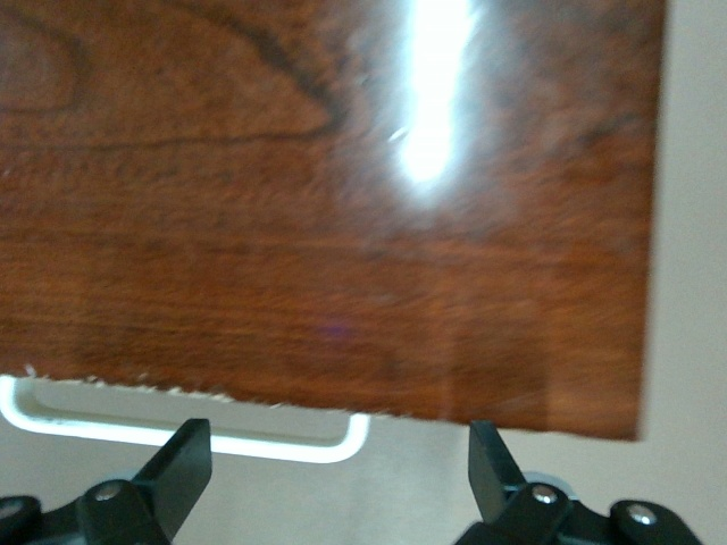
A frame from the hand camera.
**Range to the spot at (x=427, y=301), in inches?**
around 5.9 in

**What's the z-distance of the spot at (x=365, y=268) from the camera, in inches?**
around 5.9 in

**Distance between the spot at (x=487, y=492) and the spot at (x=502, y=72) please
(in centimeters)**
around 13.9 cm

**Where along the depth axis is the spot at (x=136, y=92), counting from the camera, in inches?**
around 6.0 in

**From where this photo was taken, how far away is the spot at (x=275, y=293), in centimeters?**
around 14.8 cm

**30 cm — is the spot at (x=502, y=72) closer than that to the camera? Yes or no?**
yes

